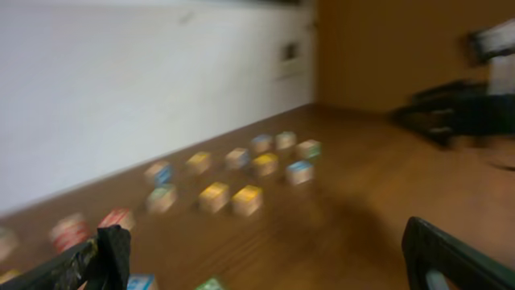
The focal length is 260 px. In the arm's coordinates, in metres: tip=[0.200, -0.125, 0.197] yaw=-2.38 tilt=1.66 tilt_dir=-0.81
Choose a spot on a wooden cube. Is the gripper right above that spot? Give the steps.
Wooden cube: pixel (215, 194)
Going straight down, the gripper lands: below the image
Error right in the image ≈ -0.087 m
Error up in the image ≈ 0.315 m
Image right, in the arm's axes = (cos(yaw), sin(yaw)) = (cos(-2.38), sin(-2.38)) = (-0.724, -0.690)
Image up, in the arm's axes = (-sin(yaw), cos(yaw)) = (0.690, -0.724)
Move = error right × image right + error up × image up = -0.087 × (-0.724, -0.690) + 0.315 × (0.690, -0.724) = (0.280, -0.168) m
Target = tip + move = (0.200, -0.125) + (0.280, -0.168) = (0.480, -0.293) m
Distance to move = √(0.280² + (-0.168)²) = 0.327 m
Lined up (within 0.02 m)? 0.327 ≥ 0.02, so no
